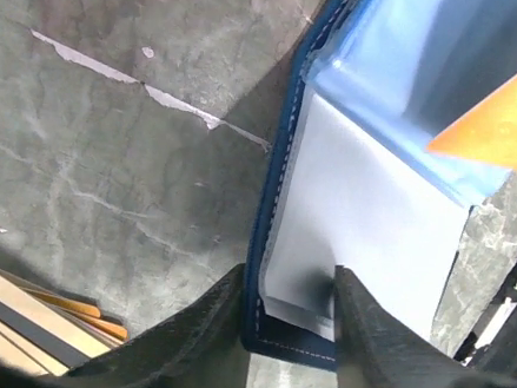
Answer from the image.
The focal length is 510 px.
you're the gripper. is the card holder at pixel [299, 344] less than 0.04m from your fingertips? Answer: Yes.
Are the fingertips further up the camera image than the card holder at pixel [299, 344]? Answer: Yes.
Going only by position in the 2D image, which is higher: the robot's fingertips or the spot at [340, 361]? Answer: The robot's fingertips.
